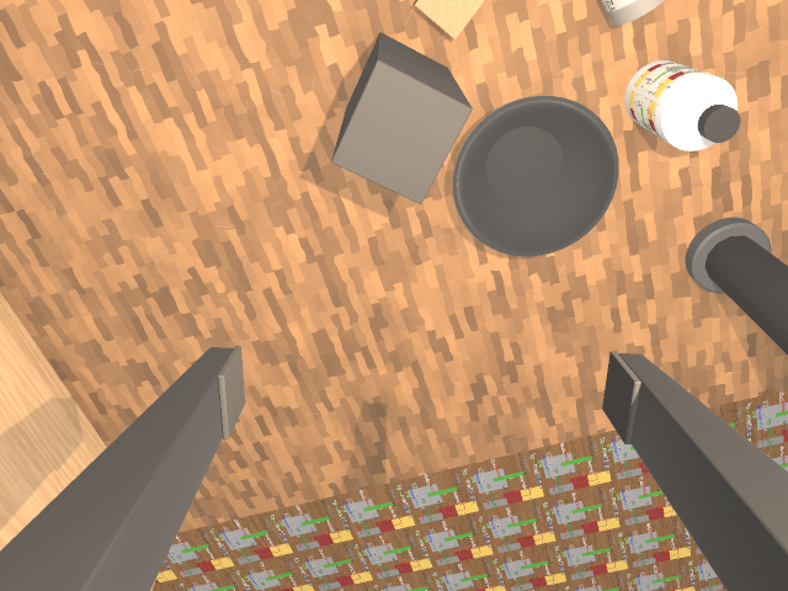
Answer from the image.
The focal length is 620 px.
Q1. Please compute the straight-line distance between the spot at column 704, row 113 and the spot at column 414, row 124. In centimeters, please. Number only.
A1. 26.1

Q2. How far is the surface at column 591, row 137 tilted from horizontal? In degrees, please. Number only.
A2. 59

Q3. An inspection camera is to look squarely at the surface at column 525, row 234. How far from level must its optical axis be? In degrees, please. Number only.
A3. 33

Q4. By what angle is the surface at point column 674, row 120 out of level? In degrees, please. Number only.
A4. 54

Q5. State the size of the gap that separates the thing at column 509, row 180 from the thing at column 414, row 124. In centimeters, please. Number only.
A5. 3.8

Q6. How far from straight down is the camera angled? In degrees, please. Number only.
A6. 28

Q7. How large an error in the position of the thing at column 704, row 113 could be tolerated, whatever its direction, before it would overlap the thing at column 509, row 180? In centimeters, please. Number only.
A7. 3.5

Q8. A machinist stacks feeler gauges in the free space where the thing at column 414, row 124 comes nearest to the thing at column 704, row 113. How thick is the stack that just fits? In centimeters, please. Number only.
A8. 18.8

